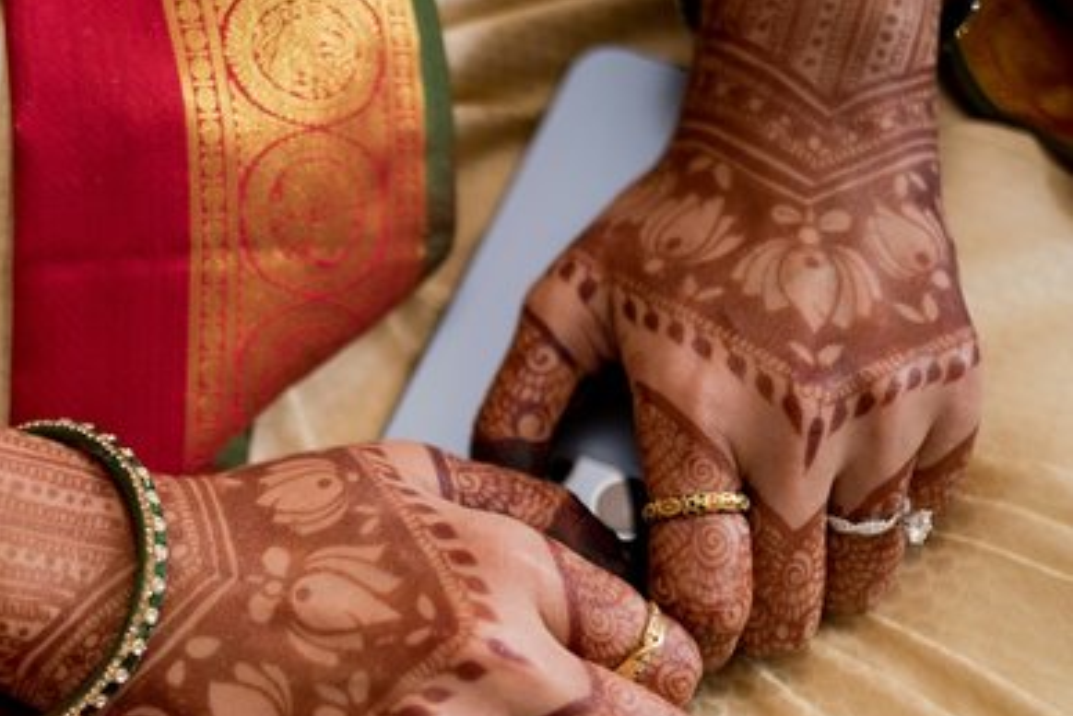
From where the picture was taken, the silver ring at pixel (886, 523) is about four hundred forty-five millimetres away.
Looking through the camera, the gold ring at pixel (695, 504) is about four hundred thirty-seven millimetres away.
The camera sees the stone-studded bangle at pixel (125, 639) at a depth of four hundred eleven millimetres.
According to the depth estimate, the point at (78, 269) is four hundred forty-six millimetres from the camera.
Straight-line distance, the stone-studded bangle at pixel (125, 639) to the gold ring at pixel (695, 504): one hundred thirteen millimetres.
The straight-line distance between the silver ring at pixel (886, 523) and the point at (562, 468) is sixty-five millimetres.
